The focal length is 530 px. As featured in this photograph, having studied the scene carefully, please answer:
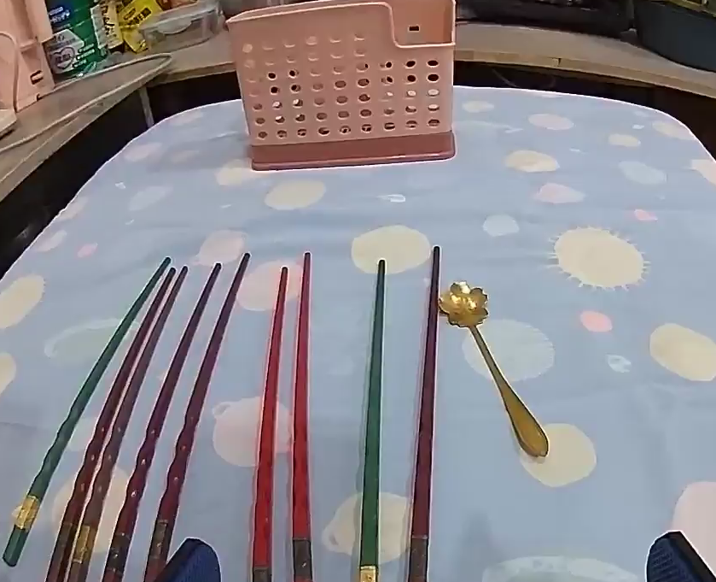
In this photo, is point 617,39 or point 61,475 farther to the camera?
point 617,39

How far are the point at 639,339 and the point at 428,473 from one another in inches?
5.75

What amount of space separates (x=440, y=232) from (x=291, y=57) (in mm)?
200

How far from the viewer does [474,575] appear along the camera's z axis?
0.182 metres

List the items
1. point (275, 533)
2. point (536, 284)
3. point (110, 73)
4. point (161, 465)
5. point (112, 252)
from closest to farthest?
1. point (275, 533)
2. point (161, 465)
3. point (536, 284)
4. point (112, 252)
5. point (110, 73)

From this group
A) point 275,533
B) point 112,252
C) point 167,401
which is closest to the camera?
point 275,533

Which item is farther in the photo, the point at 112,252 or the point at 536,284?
the point at 112,252

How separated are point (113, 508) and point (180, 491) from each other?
39 millimetres

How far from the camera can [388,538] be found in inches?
7.90

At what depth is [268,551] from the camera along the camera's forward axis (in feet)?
0.654

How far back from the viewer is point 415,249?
350mm

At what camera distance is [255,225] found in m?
0.400

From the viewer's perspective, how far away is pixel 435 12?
424 mm

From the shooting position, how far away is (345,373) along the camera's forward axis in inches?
10.80

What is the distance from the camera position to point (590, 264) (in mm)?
321

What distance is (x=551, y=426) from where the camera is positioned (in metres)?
0.231

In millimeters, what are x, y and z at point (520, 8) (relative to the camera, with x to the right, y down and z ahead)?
(248, -493, 779)

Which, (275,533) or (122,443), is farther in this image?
(122,443)

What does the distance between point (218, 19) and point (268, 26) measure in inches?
24.59

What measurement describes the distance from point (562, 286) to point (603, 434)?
0.110 metres

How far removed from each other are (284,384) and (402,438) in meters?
0.072

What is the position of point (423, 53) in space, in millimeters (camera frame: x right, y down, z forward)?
(46, -196, 401)

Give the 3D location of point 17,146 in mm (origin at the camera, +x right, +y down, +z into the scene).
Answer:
(-416, -195, 532)
